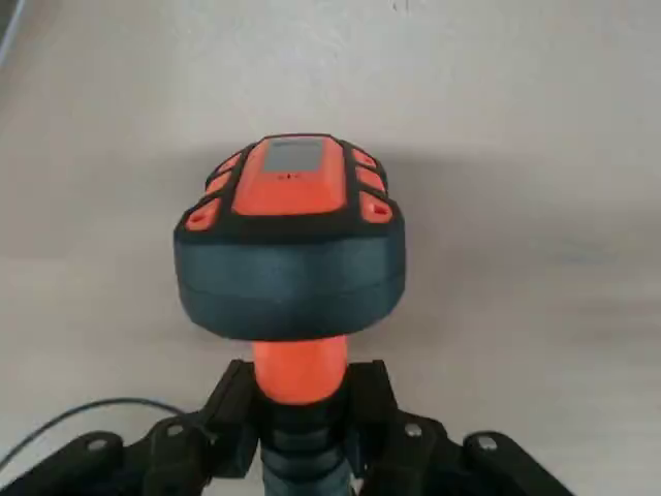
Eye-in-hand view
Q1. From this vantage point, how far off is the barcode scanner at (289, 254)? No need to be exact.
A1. 81 millimetres.

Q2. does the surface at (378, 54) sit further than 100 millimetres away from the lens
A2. Yes.

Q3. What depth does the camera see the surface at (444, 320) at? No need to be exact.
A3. 241 millimetres.

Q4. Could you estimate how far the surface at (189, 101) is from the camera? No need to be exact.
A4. 197 millimetres.

